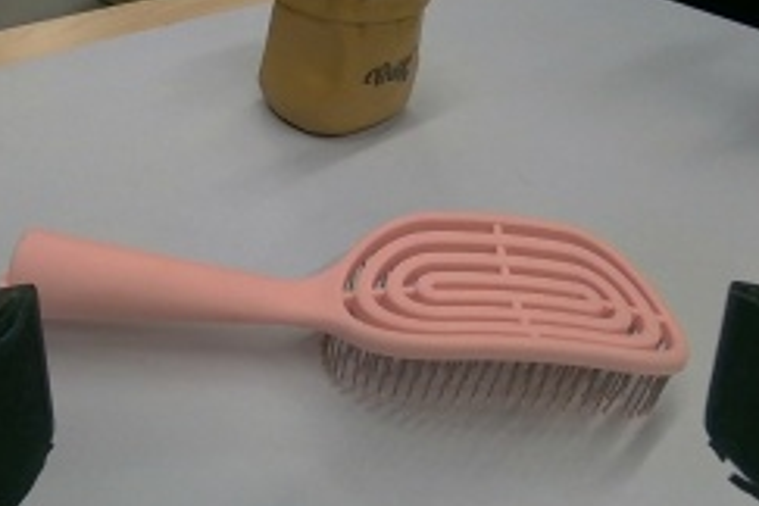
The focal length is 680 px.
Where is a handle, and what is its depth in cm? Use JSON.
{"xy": [101, 282], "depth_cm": 21.6}
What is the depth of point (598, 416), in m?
0.227
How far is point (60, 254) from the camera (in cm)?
21.6
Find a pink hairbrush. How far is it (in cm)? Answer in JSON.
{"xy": [479, 304], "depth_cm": 21.6}
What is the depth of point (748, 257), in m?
0.303
